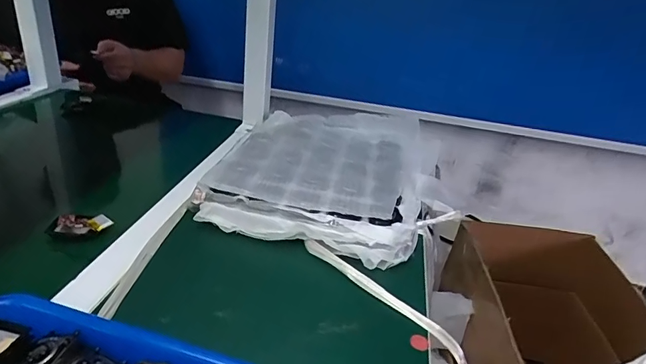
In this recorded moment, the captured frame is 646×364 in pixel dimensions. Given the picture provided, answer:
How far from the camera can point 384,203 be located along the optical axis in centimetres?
50.0

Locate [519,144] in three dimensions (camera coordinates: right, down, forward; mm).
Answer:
(449, -86, 974)

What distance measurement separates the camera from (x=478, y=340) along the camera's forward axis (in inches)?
31.49

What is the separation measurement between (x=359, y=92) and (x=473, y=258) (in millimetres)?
454

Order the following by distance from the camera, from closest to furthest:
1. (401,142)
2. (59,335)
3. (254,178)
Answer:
(59,335), (254,178), (401,142)

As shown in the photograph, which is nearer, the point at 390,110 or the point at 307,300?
the point at 307,300

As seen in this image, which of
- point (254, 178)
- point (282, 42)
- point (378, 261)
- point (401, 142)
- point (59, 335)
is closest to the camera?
point (59, 335)

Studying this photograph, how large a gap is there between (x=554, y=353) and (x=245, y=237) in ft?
3.019

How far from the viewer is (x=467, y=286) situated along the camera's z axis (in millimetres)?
861

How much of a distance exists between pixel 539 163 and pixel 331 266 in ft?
2.496

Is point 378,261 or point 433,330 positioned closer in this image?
point 433,330

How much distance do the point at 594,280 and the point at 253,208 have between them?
850 millimetres

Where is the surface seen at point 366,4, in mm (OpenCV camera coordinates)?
(61, -247, 593)

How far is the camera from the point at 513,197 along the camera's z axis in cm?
109.6

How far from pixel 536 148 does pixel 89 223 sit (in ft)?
2.963

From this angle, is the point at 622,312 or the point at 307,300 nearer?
the point at 307,300

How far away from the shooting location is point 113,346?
30.2 centimetres

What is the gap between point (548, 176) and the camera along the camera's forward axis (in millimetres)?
1031

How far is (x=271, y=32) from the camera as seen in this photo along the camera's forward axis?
0.738 m

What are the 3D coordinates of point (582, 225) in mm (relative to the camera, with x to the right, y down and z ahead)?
(689, 116, 1132)

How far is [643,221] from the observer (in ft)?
3.638

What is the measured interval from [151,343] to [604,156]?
104.1 cm

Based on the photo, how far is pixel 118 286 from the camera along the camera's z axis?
392mm
